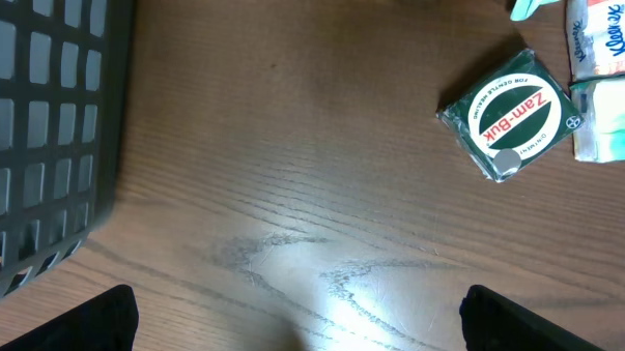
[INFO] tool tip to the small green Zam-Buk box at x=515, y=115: 202mm.
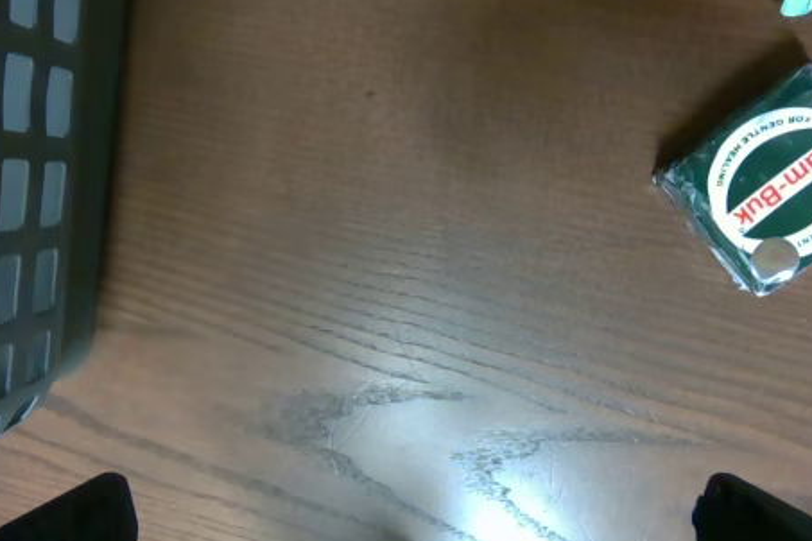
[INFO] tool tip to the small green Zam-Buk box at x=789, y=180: 202mm.
